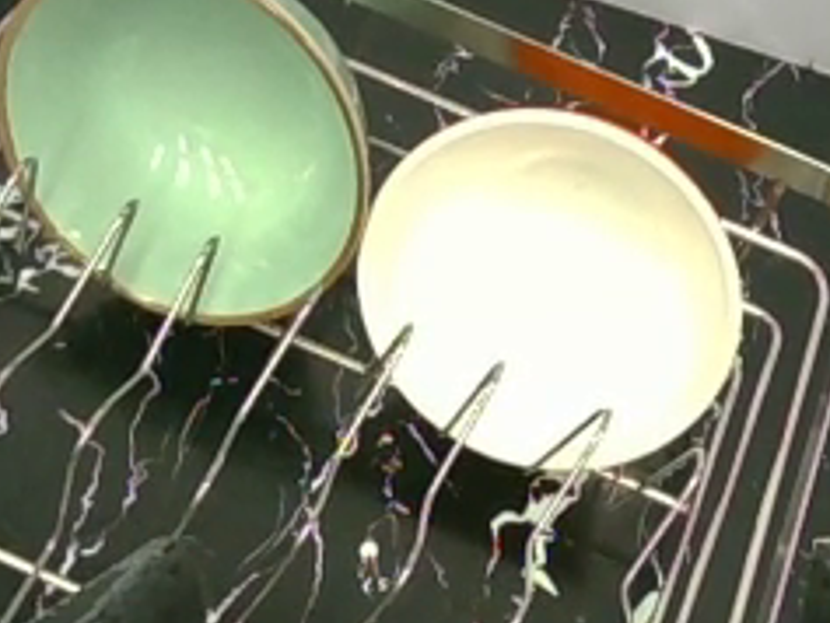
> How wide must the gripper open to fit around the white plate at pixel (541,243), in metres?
0.115 m.
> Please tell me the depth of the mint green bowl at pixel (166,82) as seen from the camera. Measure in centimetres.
42.3 cm.
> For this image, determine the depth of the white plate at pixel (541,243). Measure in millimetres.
420 mm.
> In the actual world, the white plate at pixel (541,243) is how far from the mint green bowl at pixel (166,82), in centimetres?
12.6 cm.
